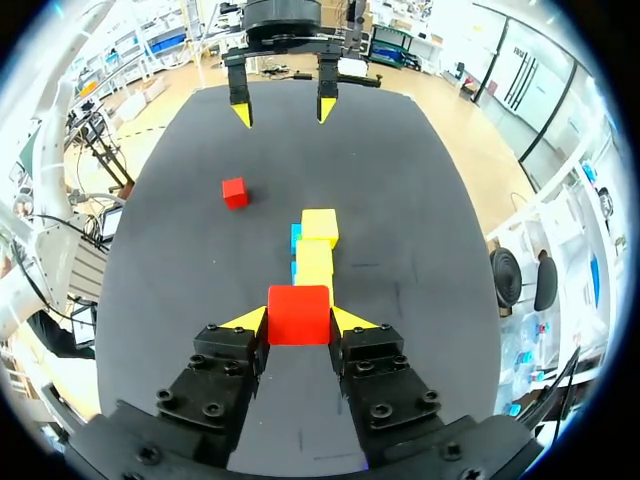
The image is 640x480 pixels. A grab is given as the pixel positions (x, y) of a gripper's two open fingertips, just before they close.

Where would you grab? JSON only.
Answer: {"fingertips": [[220, 200], [253, 191]]}

